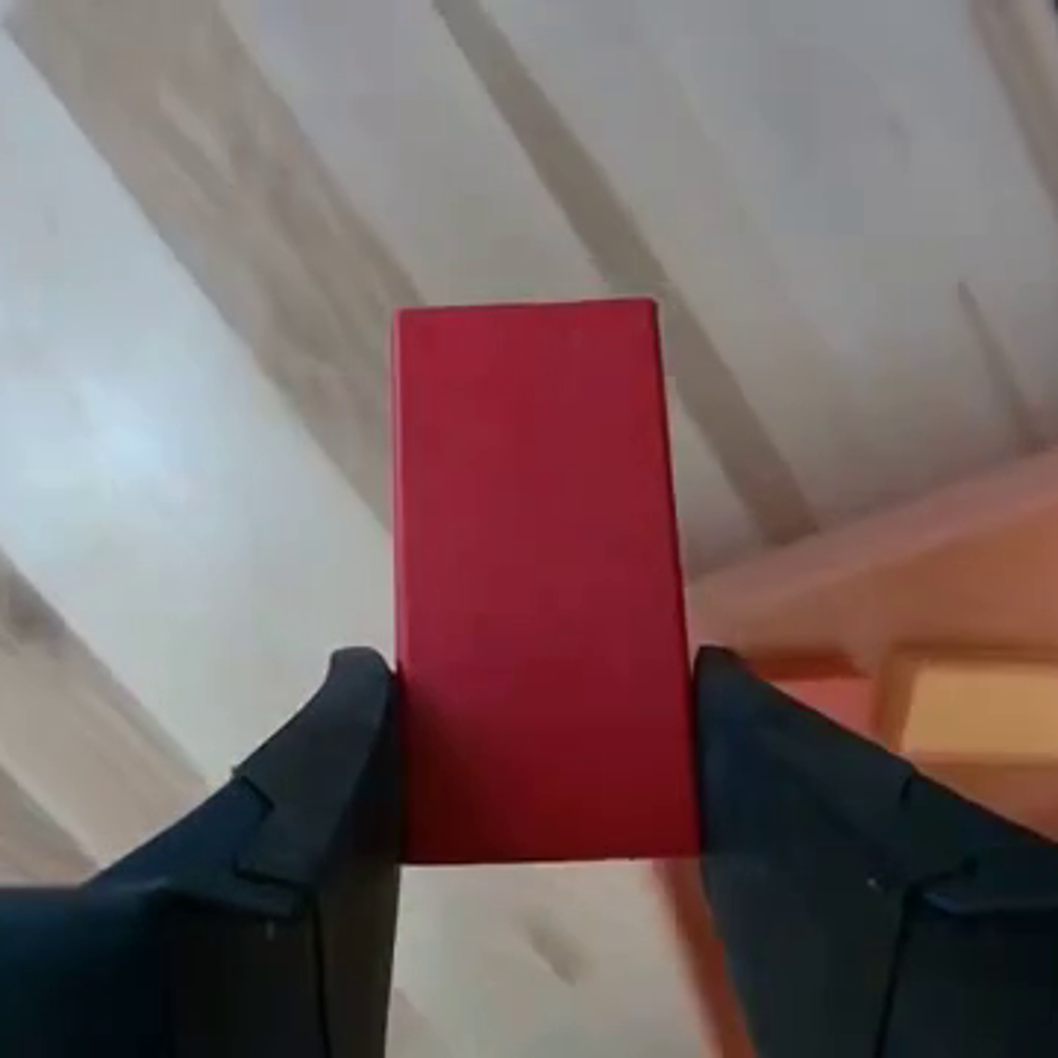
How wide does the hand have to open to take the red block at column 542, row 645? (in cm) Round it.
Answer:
The red block at column 542, row 645: about 3 cm.
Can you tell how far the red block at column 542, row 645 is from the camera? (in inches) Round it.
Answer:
It's roughly 4 in from the lens.
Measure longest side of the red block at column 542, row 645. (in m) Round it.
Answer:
Estimated 0.06 m.
